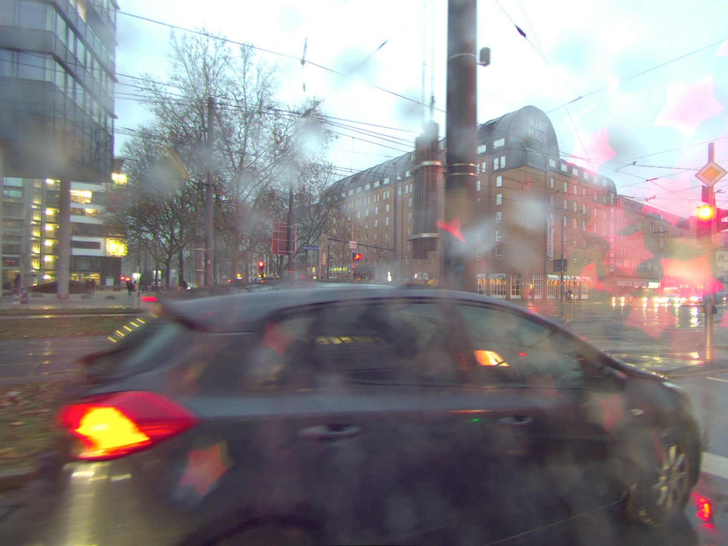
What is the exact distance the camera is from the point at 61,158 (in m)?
33.3

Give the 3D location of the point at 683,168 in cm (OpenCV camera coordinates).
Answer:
(718, -226, 997)

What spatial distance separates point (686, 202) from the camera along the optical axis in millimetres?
10004

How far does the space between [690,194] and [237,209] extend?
2763 centimetres

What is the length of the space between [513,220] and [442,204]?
6551cm

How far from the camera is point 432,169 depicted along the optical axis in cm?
597

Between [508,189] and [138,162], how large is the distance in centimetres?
5370

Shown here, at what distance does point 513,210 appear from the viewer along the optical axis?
222 ft

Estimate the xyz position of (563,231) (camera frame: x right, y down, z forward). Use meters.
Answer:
(33.48, -6.69, 74.81)

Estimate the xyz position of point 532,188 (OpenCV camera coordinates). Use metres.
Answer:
(25.59, -12.37, 67.60)

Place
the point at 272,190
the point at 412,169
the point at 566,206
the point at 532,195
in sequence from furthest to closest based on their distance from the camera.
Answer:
the point at 566,206 → the point at 532,195 → the point at 272,190 → the point at 412,169

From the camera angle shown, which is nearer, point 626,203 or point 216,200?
point 626,203

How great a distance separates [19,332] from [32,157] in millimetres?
26500

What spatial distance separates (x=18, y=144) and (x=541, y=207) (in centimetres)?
6389

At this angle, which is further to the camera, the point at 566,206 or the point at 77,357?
the point at 566,206

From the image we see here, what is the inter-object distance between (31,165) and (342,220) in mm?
29323

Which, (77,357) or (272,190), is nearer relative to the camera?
(77,357)

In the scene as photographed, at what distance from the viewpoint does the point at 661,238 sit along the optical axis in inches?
407

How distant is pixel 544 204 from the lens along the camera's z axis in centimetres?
6945

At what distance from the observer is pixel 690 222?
996cm

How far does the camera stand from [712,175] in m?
9.66

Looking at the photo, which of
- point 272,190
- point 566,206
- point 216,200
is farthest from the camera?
point 566,206

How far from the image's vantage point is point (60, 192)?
38212 millimetres
